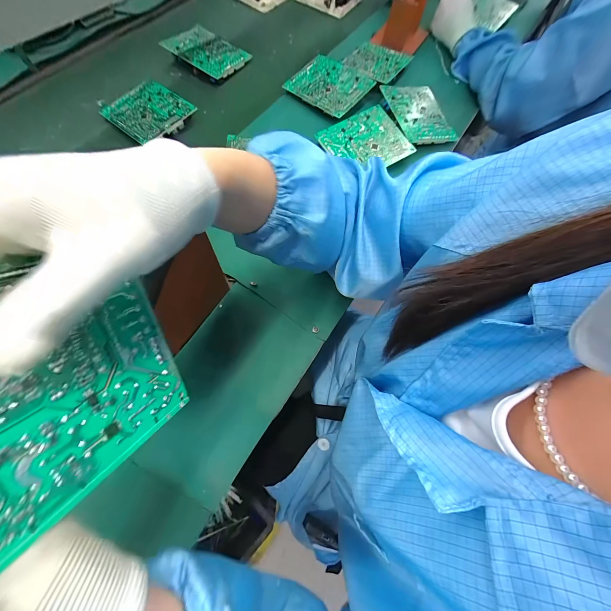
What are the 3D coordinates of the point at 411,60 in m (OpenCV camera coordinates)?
(0.218, -0.504, 0.579)

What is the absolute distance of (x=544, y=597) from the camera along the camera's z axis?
116 millimetres

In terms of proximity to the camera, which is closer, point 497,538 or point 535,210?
point 497,538

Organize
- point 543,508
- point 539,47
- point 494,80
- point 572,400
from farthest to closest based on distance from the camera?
1. point 494,80
2. point 539,47
3. point 572,400
4. point 543,508

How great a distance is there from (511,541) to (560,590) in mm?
20

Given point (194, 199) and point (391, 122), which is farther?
point (391, 122)

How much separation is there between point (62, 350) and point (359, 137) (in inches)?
20.85

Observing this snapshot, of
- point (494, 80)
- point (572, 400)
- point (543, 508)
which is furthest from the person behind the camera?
point (494, 80)

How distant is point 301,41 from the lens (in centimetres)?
75.4

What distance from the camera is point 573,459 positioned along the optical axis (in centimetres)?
14.9

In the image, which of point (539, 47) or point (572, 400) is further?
point (539, 47)

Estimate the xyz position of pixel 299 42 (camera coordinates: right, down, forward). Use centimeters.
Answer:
(-1.6, -71.3, 76.4)

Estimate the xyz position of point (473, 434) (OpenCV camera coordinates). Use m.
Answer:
(0.120, 0.092, 0.201)

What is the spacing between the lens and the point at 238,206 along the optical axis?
202 millimetres

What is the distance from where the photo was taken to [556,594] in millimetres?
114

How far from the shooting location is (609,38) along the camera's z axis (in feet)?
1.41

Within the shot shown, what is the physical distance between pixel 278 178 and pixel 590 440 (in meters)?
0.25

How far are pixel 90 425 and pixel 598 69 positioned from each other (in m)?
0.81

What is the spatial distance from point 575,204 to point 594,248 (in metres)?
0.04

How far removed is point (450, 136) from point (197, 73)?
51.6 cm

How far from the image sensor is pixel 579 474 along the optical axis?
14.4 cm

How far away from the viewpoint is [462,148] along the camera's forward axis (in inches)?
31.20

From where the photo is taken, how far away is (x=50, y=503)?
0.14 m
